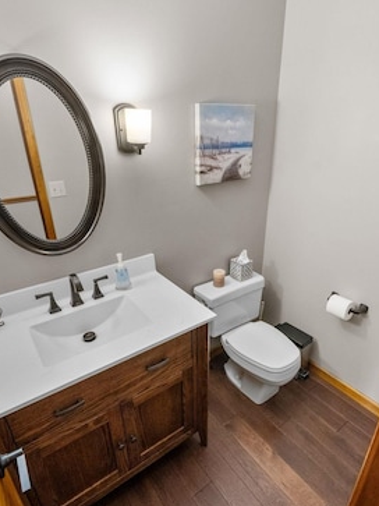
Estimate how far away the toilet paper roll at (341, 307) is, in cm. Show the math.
Edge pixels: (326, 302), (353, 314)
Real size ≈ 17.1 cm
Size in the image = √((353 − 326)² + (314 − 302)²) = 30 px
Focal length ≈ 300 px
Distance from the camera = focal length × real size / size in the image = 300 × 17.1 / 30 = 171.0 cm
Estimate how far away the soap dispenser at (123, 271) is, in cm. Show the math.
Edge pixels: (120, 252), (123, 290)
Real size ≈ 18.6 cm
Size in the image = √((123 − 120)² + (290 − 252)²) = 38 px
Distance from the camera = focal length × real size / size in the image = 300 × 18.6 / 38 = 146.8 cm
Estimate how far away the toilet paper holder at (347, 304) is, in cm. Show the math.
Edge pixels: (326, 299), (366, 314)
Real size ≈ 24.1 cm
Size in the image = √((366 − 326)² + (314 − 299)²) = 43 px
Distance from the camera = focal length × real size / size in the image = 300 × 24.1 / 43 = 168.1 cm
